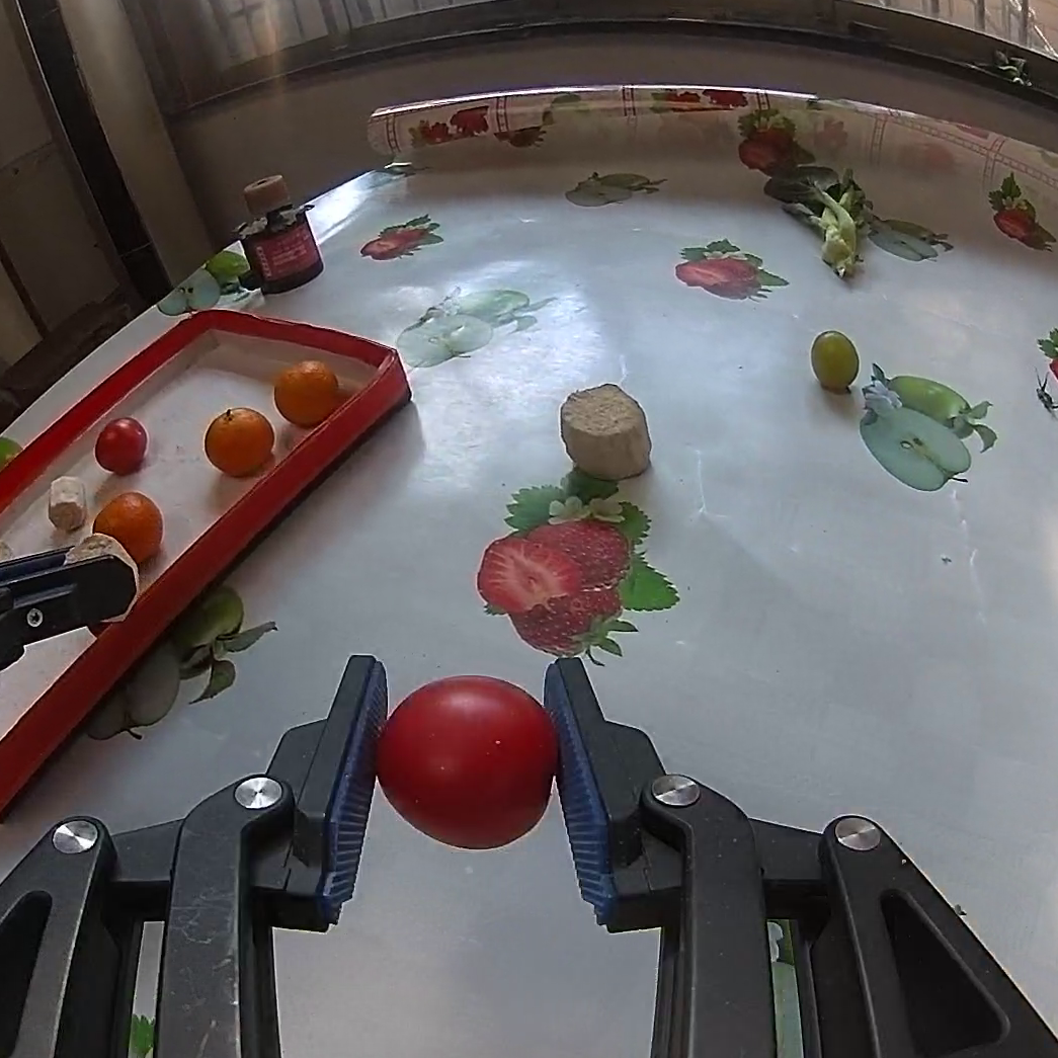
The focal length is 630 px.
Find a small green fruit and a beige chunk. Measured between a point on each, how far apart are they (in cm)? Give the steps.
Small green fruit: at (835, 357), depth ≈ 25.5 cm
Beige chunk: at (604, 422), depth ≈ 24.4 cm
Offset across the image ≈ 12.9 cm
Depth offset = 25.5 - 24.4 = 1.1 cm
Total distance = √(offset across the image² + depth offset²) = √(12.9² + 1.1²) = 12.9 cm
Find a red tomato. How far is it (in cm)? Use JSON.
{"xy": [470, 751], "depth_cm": 9.3}
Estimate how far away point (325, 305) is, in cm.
43.4
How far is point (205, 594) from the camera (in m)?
0.259
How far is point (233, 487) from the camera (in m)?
0.303
